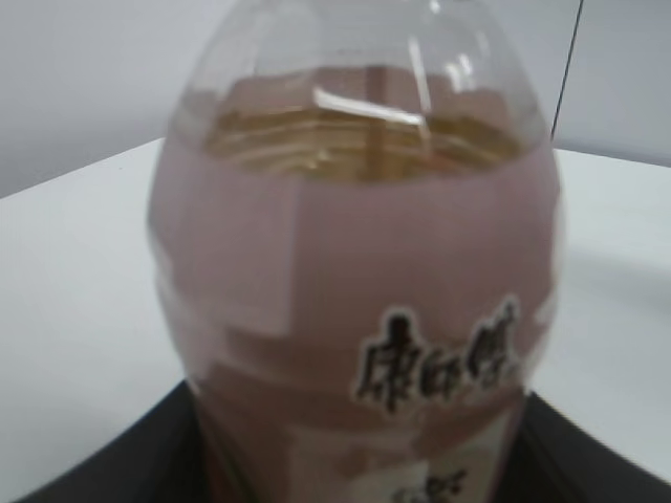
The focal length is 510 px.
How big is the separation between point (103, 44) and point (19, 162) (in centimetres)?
14.7

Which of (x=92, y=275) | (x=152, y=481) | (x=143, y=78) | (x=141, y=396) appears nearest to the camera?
(x=152, y=481)

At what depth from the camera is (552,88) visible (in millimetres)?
541

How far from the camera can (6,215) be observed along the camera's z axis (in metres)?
0.37

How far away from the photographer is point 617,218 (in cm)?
39.6

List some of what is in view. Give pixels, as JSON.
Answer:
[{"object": "bottle", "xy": [356, 294]}]

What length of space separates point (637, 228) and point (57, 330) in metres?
0.39

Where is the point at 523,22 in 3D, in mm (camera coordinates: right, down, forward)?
(192, -216, 531)

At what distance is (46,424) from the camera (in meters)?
0.22

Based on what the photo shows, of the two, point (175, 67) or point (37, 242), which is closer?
point (37, 242)

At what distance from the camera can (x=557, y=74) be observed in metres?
0.53

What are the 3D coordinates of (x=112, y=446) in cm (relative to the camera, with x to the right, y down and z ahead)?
(-3.4, 3.3, 8.0)

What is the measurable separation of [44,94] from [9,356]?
1.114 ft

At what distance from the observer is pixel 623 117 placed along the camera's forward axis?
0.51 m

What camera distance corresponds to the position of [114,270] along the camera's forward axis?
0.31 meters

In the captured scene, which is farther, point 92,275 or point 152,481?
point 92,275

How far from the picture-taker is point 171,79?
605 mm

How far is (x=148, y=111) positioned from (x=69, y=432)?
1.487 ft
